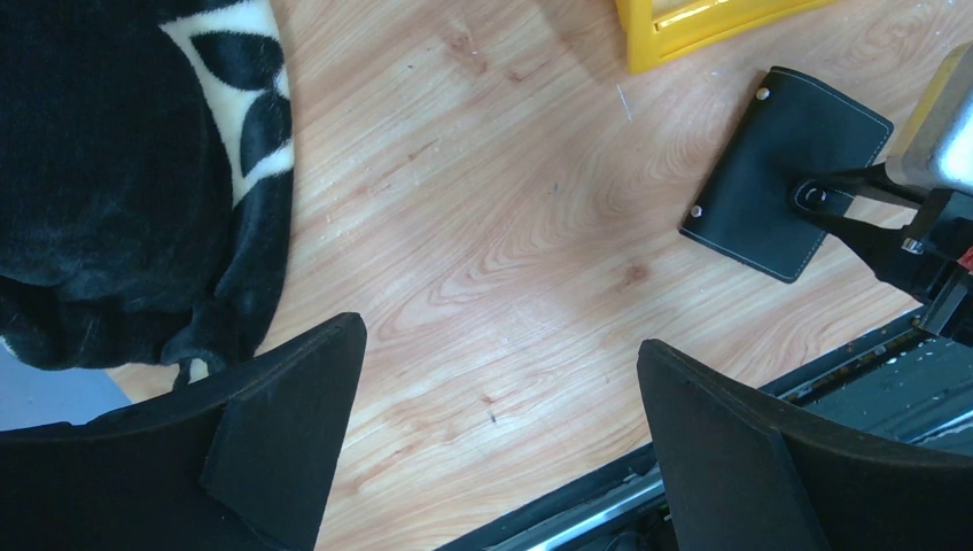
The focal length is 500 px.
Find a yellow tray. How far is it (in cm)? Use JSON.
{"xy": [670, 35], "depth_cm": 24.2}
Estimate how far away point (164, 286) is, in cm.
26.0
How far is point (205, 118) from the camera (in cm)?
25.2
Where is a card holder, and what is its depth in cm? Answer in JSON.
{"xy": [809, 132], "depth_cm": 27.6}
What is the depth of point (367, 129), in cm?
29.5
